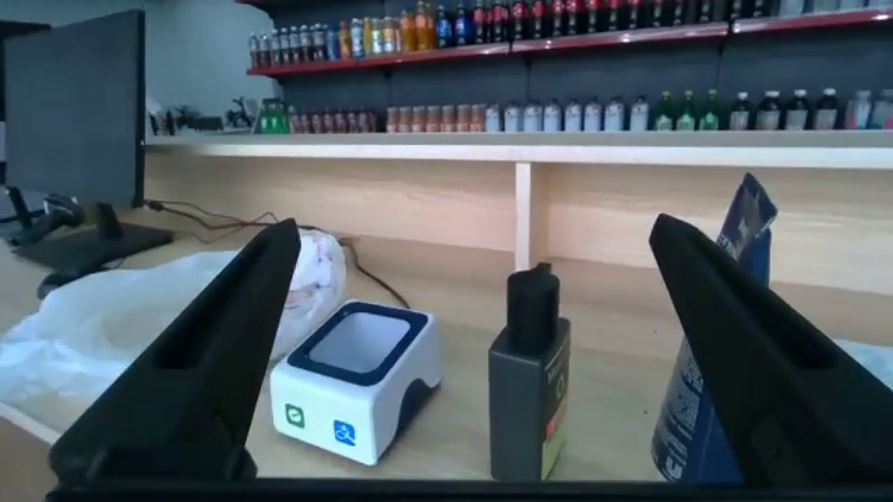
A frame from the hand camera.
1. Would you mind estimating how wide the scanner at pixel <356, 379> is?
12.8 centimetres.
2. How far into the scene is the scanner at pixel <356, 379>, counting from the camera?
31.8 centimetres.
